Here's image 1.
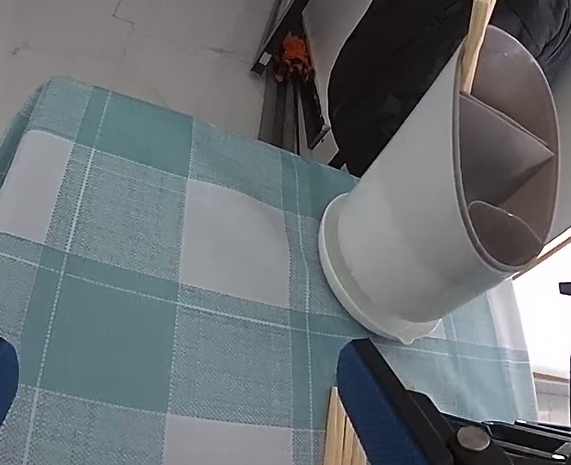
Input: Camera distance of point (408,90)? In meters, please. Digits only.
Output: 0.527
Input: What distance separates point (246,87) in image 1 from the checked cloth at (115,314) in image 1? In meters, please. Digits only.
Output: 0.962
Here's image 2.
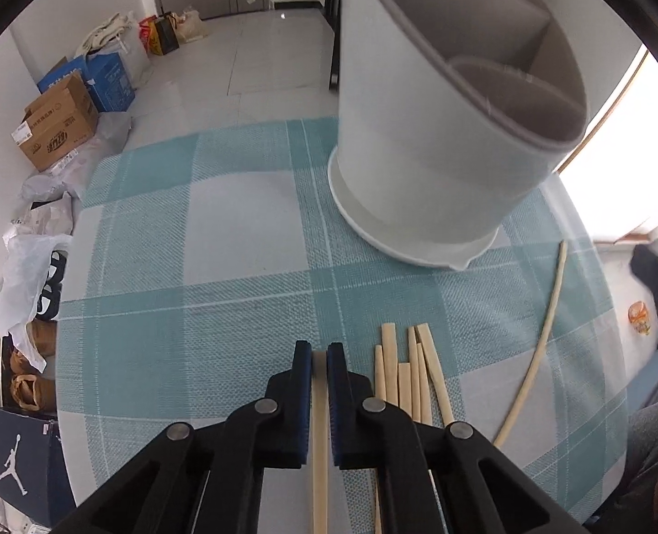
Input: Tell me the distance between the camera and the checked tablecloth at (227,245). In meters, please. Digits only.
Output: 0.153
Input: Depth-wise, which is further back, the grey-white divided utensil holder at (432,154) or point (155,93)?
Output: point (155,93)
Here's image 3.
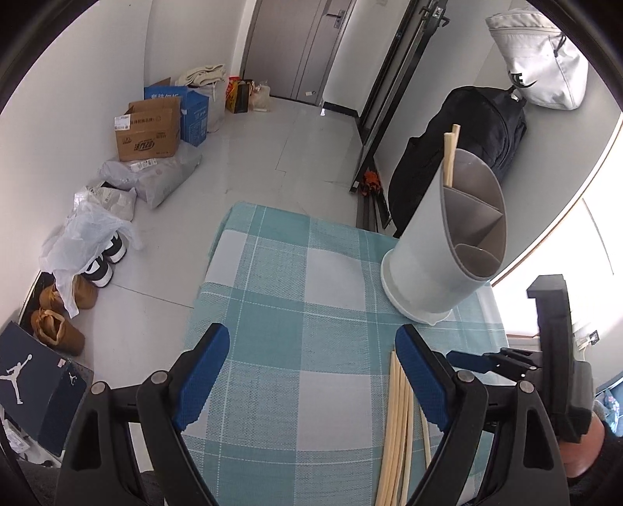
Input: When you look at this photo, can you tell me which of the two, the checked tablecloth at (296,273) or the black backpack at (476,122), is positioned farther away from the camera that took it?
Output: black backpack
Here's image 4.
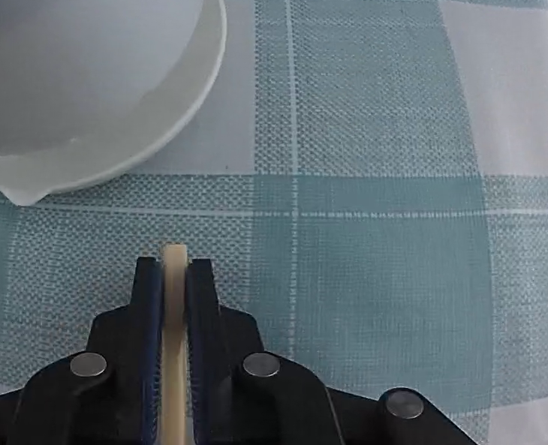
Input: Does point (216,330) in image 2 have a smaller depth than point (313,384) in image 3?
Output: yes
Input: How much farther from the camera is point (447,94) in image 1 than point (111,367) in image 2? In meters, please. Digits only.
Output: 0.099
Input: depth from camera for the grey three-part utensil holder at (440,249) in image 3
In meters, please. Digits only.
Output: 0.187
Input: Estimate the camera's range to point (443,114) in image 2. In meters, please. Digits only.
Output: 0.068
